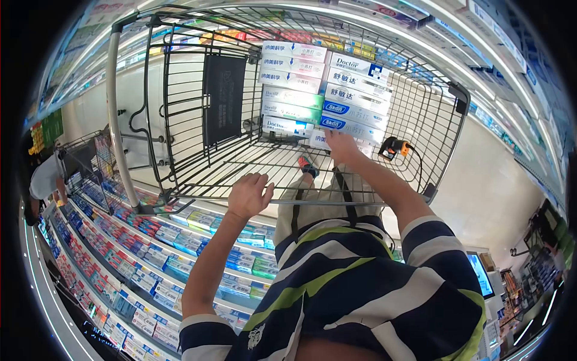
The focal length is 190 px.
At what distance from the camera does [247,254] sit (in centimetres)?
138.9

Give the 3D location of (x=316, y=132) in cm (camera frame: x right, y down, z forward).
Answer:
(5.9, -19.5, 56.8)

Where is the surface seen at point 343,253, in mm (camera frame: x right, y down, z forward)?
(88, 115, 334)

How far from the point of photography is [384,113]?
1.849 ft

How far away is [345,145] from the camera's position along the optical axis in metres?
0.50

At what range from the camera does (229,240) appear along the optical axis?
370 millimetres

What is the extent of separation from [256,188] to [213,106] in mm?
267

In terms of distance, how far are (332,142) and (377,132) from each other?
0.20 metres

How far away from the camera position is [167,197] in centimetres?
39.6

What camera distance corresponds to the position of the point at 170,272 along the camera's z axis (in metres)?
1.09

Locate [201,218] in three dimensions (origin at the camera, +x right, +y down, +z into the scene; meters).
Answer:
(-0.902, 0.232, 1.556)

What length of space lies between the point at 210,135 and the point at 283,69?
332mm

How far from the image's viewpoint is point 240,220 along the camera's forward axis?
0.40 metres

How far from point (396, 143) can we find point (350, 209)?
331 mm

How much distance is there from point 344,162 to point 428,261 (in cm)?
36.8

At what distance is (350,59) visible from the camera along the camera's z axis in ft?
1.60

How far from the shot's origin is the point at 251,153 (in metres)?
0.65
